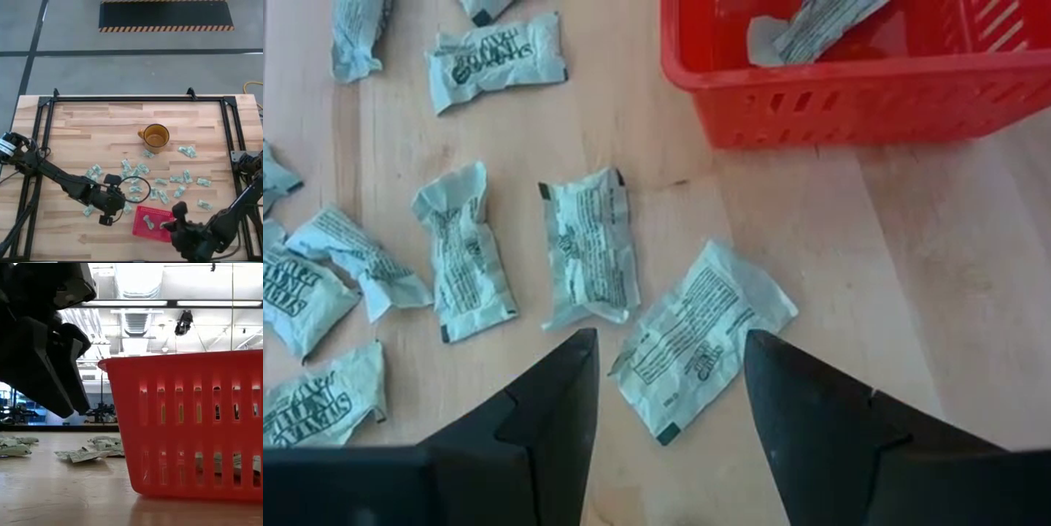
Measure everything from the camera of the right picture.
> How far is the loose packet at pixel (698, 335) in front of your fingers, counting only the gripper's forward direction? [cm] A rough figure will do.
3
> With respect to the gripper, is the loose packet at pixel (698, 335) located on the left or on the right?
right
